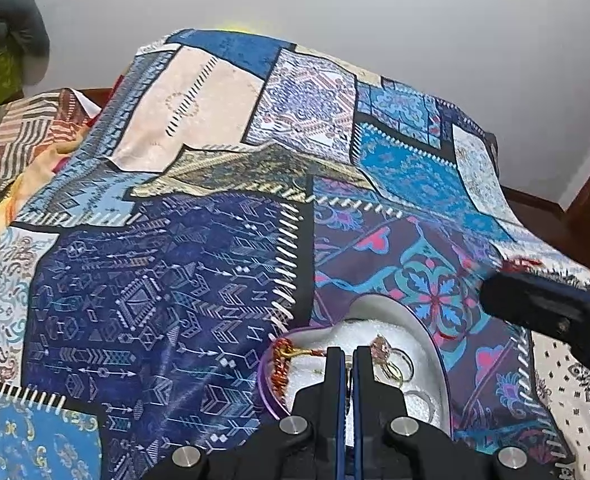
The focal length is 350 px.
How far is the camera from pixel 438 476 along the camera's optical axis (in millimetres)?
53

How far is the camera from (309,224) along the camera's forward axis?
0.262 meters

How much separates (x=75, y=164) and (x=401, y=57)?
1.314 meters

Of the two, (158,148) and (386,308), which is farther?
(158,148)

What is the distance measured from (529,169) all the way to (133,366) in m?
2.104

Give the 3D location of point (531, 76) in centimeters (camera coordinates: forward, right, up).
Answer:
(124.5, 109.5, 83.8)

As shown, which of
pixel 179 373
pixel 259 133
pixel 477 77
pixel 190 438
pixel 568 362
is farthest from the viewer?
pixel 477 77

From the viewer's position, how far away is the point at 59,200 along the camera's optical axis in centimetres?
26.7

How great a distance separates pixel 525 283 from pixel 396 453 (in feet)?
0.269

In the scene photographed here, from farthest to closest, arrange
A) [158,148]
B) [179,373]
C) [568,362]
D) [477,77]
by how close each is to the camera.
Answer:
[477,77], [158,148], [568,362], [179,373]

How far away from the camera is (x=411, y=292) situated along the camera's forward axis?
234 mm

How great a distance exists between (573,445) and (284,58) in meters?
0.737

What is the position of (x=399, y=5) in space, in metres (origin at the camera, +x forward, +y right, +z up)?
(1.094, 0.363, 0.943)

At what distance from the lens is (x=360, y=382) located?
3.77 inches

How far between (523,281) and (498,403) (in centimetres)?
14.4

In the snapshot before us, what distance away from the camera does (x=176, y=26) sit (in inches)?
43.91

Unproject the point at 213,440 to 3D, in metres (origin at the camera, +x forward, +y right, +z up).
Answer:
(0.144, -0.043, -0.095)

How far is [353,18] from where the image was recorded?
114.5 centimetres

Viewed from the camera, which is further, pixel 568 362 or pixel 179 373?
pixel 568 362

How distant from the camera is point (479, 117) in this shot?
1.430m

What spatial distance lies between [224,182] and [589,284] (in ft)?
1.445

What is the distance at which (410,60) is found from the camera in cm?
126.1

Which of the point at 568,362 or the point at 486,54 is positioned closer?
the point at 568,362
